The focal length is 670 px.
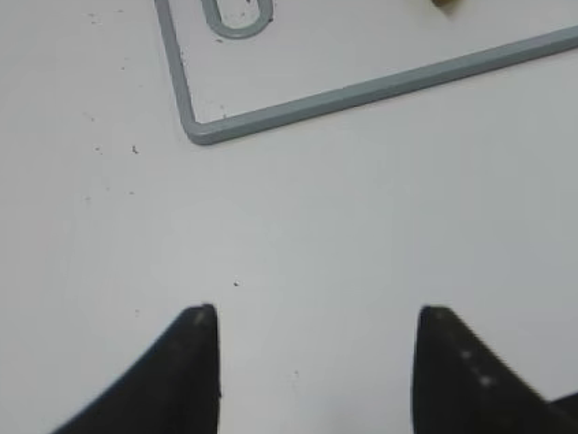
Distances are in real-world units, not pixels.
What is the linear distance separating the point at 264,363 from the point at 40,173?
16.3cm

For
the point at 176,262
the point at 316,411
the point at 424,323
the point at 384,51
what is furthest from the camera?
the point at 384,51

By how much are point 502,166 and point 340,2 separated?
0.135 meters

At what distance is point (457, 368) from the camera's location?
9.4 cm

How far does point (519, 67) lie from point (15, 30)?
29.9 centimetres

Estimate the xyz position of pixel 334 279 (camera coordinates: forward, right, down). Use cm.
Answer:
(33.7, 2.3, 3.1)

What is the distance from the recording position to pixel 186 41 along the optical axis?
1.275ft

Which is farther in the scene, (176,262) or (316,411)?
(176,262)

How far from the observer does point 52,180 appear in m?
0.370

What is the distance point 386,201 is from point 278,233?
0.059 meters

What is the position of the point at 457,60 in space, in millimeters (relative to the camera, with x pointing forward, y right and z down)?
(367, 93, -86)

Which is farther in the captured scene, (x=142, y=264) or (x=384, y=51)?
(x=384, y=51)

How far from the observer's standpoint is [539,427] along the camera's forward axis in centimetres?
8.0

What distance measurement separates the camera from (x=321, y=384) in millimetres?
319

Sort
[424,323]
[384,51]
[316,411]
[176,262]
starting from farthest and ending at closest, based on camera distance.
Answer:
[384,51] → [176,262] → [316,411] → [424,323]

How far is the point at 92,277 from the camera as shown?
13.72 inches

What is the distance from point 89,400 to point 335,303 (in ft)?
0.411

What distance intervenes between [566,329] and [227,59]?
228 millimetres

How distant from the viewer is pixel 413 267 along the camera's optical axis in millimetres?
335

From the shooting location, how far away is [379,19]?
38.1cm

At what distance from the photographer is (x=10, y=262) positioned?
0.355 metres

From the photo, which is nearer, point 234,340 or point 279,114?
point 234,340

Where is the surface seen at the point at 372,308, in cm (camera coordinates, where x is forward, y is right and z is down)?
(33.0, 4.1, 4.5)
